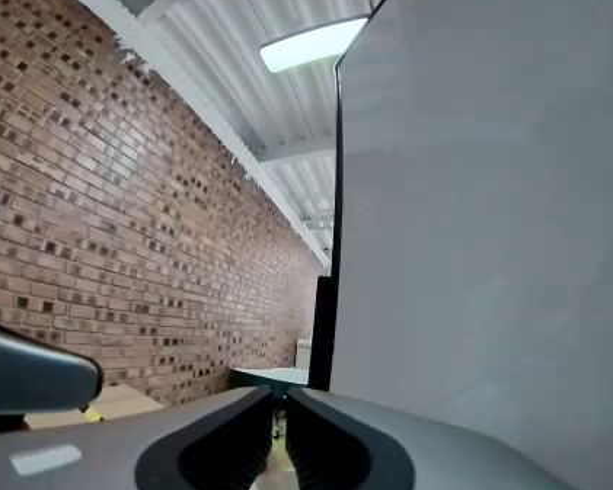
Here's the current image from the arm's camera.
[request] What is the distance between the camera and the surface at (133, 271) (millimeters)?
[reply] About 973 millimeters
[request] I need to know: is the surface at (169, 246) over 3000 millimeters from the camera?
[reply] No
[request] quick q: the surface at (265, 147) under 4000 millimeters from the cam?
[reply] Yes
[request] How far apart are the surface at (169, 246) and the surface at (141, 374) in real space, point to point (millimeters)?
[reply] About 794 millimeters
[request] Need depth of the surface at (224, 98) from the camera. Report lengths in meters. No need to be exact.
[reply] About 1.87 meters
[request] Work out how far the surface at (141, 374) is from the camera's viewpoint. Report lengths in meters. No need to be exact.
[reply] About 0.90 meters
